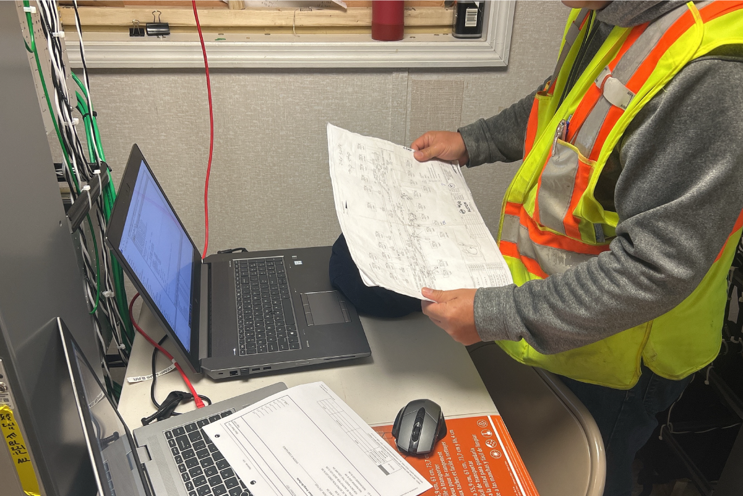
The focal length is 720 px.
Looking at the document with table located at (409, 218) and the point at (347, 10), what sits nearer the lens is the document with table located at (409, 218).
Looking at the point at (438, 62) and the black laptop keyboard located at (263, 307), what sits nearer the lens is the black laptop keyboard located at (263, 307).
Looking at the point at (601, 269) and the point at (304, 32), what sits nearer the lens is the point at (601, 269).
